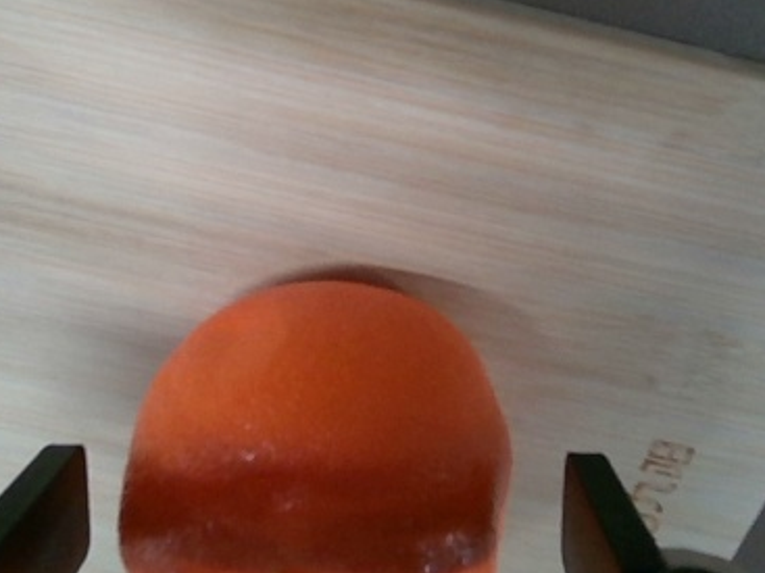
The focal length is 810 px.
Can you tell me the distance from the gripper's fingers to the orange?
4.0 cm
